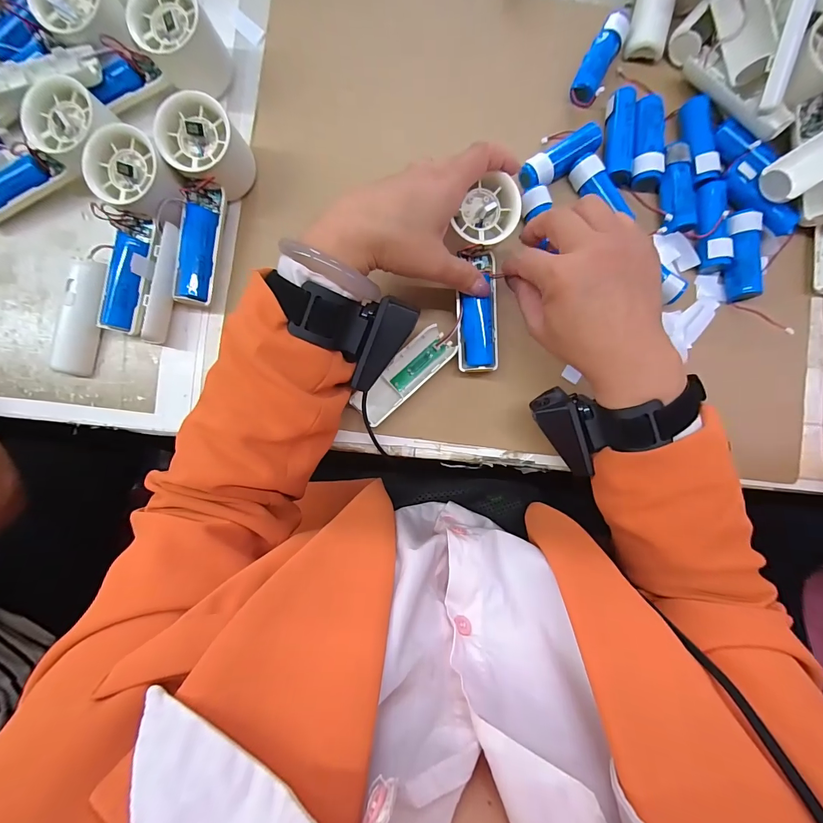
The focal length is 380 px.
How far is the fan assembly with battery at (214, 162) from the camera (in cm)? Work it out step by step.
Opposite edges: (178, 91), (208, 303)
Real size ≈ 17.8 cm
Apparent size = √((208 - 178)² + (303 - 91)²) = 214 px
Distance = focal length · real size / apparent size = 380 · 17.8 / 214 = 31.6 cm
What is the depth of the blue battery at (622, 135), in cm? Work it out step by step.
Opposite edges: (624, 85), (618, 185)
Real size ≈ 8.6 cm
Apparent size = √((624 - 618)² + (185 - 85)²) = 100 px
Distance = focal length · real size / apparent size = 380 · 8.6 / 100 = 32.7 cm
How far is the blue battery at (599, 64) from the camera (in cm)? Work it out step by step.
Opposite edges: (625, 9), (575, 105)
Real size ≈ 9.5 cm
Apparent size = √((625 - 575)² + (105 - 9)²) = 108 px
Distance = focal length · real size / apparent size = 380 · 9.5 / 108 = 33.4 cm
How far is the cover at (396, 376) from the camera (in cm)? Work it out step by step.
Opposite edges: (357, 410), (442, 333)
Real size ≈ 9.7 cm
Apparent size = √((442 - 357)² + (410 - 333)²) = 115 px
Distance = focal length · real size / apparent size = 380 · 9.7 / 115 = 32.1 cm
